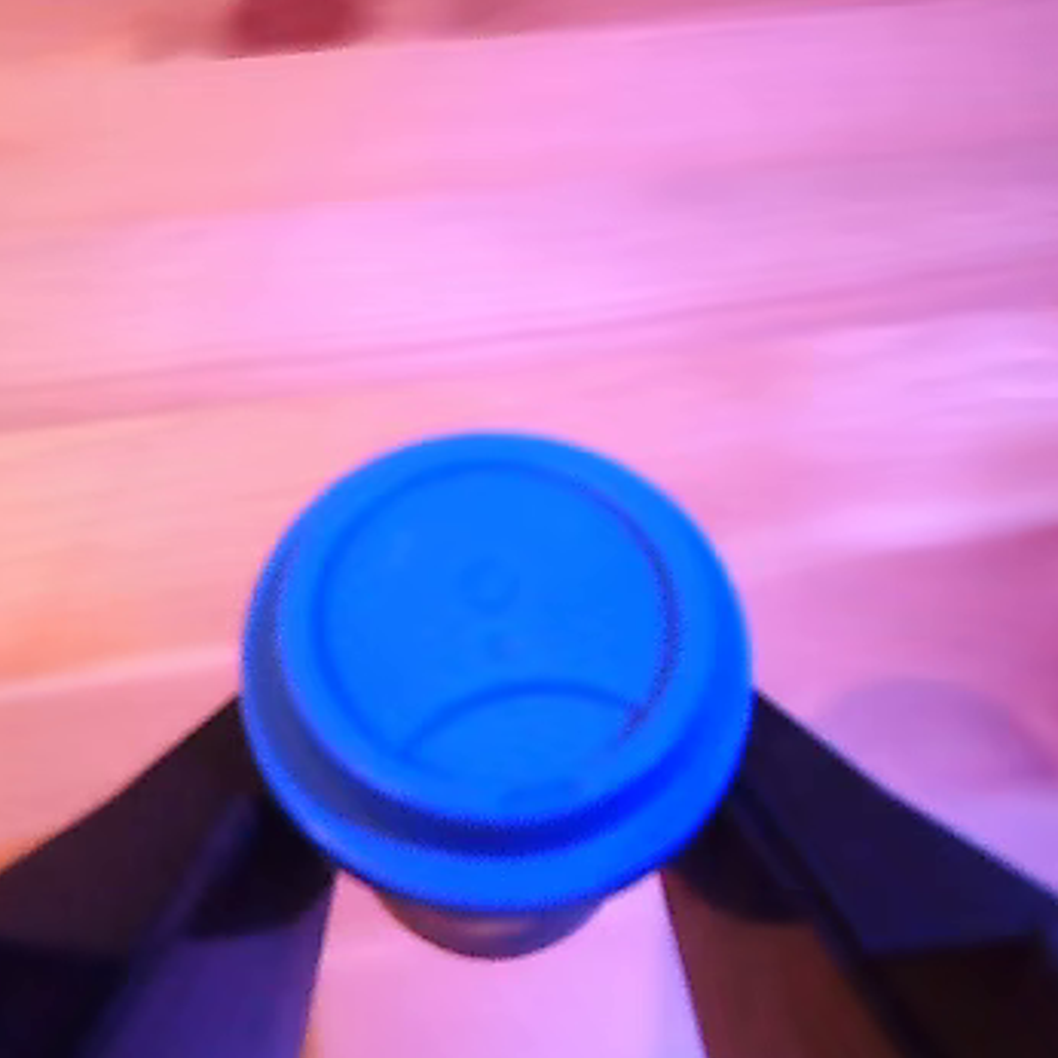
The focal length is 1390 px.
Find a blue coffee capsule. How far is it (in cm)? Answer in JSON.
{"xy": [493, 668], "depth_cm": 8.5}
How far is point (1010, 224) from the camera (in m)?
0.278
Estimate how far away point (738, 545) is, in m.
0.230
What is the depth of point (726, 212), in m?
0.275
